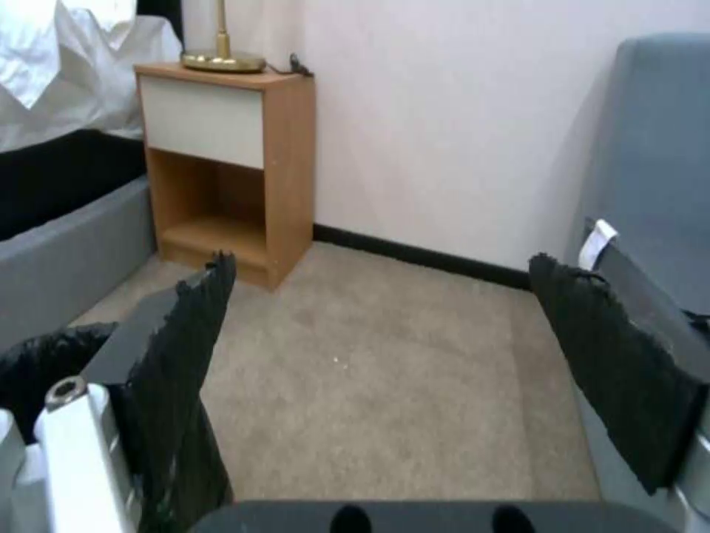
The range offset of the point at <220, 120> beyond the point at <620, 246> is 27.1 cm.
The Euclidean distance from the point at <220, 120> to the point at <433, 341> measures 70.3 cm.
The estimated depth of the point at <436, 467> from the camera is 66.8 cm.
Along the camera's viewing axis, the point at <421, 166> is 115.5 cm out.
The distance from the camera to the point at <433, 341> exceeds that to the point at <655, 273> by 36.9 cm.
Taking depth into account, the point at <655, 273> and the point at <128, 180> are 126.6 cm apart.
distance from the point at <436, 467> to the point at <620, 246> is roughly 45.9 cm
